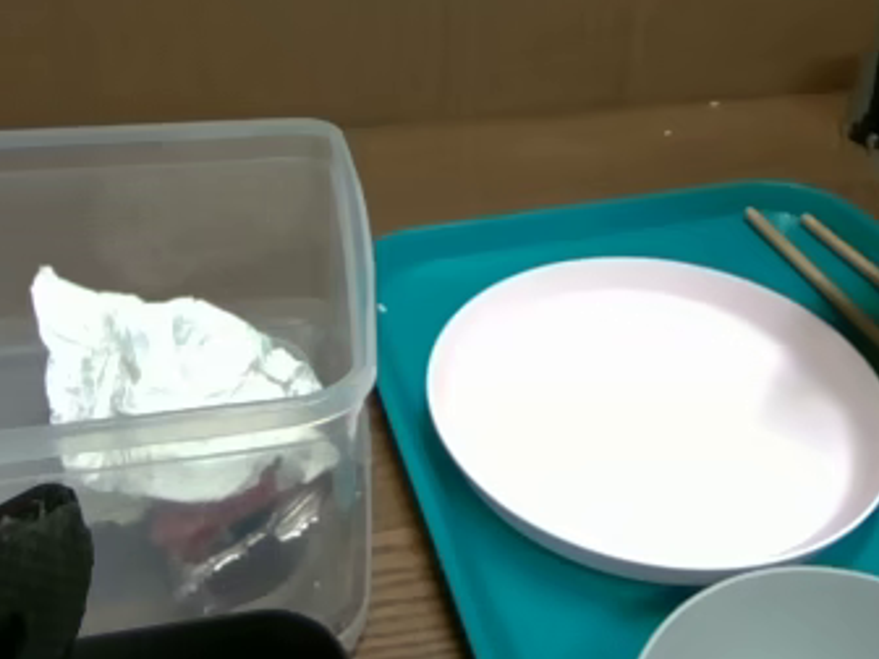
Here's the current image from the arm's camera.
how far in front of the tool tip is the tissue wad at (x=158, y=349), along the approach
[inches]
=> about 6.7 in
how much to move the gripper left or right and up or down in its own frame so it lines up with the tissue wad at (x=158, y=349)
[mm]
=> 116 mm to the left and 90 mm down
